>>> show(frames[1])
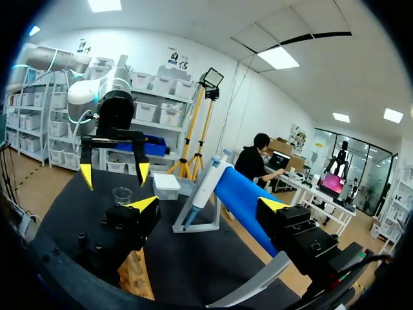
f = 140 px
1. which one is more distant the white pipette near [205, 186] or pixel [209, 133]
Pixel [209, 133]
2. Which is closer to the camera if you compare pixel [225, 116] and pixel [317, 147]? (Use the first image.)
Pixel [225, 116]
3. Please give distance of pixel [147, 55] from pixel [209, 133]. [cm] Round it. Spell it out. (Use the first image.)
One hundred eighty-eight centimetres
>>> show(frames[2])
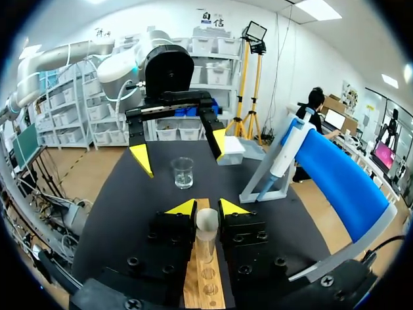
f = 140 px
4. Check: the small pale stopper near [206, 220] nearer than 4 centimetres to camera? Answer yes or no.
No
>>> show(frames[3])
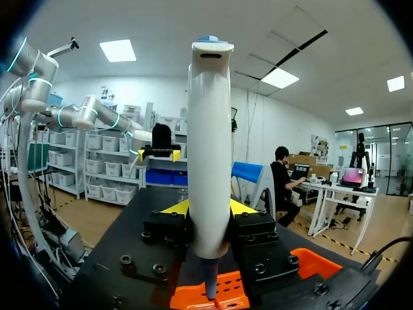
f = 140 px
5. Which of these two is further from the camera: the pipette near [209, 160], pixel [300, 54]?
Pixel [300, 54]
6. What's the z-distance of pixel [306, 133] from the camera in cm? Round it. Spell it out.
Three hundred fifty-one centimetres
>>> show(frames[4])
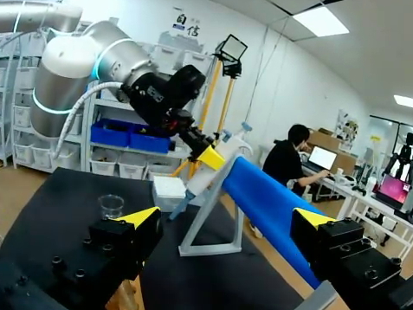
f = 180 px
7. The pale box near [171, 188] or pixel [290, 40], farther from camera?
Pixel [290, 40]
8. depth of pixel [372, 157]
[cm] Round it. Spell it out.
Three hundred fifty-nine centimetres
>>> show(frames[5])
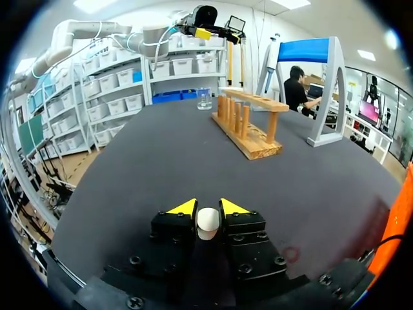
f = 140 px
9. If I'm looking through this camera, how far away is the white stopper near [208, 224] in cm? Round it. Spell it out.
Nine centimetres
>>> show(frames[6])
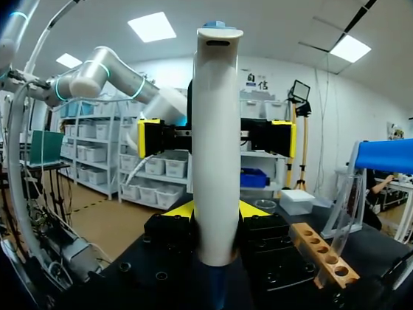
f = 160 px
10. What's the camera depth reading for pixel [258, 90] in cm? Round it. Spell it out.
Two hundred twenty-six centimetres
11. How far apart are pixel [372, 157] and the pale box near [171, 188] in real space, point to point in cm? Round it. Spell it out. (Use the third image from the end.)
Five hundred sixty-six centimetres
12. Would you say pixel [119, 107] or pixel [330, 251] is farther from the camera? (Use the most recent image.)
Pixel [119, 107]
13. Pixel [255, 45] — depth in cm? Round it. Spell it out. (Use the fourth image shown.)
Two hundred thirty-one centimetres
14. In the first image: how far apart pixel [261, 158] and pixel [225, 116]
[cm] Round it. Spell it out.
One hundred thirty-seven centimetres
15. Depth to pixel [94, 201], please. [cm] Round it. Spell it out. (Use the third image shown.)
One hundred eighty-eight centimetres
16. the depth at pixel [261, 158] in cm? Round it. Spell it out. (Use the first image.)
One hundred fifty-six centimetres
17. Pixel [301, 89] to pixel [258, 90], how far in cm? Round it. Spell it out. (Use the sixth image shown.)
Eighty-eight centimetres
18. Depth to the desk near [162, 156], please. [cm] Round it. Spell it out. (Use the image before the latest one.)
Twenty-three centimetres
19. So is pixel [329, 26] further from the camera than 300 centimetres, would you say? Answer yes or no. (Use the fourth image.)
No
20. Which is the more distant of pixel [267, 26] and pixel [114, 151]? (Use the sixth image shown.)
Pixel [114, 151]
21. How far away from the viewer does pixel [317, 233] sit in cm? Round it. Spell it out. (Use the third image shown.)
One hundred twenty-seven centimetres
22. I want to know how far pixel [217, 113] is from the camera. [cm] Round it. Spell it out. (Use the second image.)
One hundred seventy-seven centimetres
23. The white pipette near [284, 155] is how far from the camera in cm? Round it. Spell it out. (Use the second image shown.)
Twenty-three centimetres
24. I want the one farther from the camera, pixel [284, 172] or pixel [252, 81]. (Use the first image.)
Pixel [252, 81]
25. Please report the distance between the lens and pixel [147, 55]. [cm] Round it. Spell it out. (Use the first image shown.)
One hundred seventy-three centimetres
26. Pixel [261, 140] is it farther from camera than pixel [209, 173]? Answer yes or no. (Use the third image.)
Yes
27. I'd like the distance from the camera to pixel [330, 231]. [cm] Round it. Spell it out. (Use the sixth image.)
Twenty-eight centimetres
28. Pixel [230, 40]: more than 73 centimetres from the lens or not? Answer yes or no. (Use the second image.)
Yes
